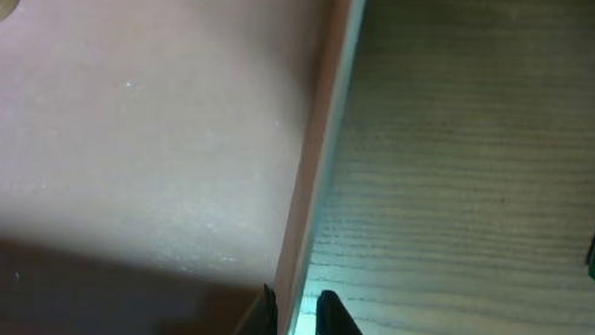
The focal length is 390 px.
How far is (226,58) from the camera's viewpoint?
0.170 metres

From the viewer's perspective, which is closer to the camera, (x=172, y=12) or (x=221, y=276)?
(x=172, y=12)

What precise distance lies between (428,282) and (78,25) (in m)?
0.199

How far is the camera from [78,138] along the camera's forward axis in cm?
17.6

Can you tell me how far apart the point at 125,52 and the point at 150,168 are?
0.170ft

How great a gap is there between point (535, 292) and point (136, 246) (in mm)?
199

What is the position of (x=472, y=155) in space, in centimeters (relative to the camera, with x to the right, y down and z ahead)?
(8.0, -0.5, 17.9)

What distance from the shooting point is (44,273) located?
18.9cm

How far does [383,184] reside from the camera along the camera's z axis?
0.181 metres

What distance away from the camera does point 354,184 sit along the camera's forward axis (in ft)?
0.596

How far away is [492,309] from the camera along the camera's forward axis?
0.634 ft

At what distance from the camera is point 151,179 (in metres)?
0.180

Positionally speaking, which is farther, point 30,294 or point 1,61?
point 30,294

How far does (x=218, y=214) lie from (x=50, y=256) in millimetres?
86

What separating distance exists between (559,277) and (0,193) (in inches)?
10.75

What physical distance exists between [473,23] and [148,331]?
213 millimetres

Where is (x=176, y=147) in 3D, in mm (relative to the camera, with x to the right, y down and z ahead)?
(-55, -9, 177)

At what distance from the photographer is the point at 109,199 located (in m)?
0.182

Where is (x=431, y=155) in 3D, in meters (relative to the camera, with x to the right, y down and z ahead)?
(0.061, -0.005, 0.179)

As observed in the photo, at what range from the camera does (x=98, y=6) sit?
16.6cm
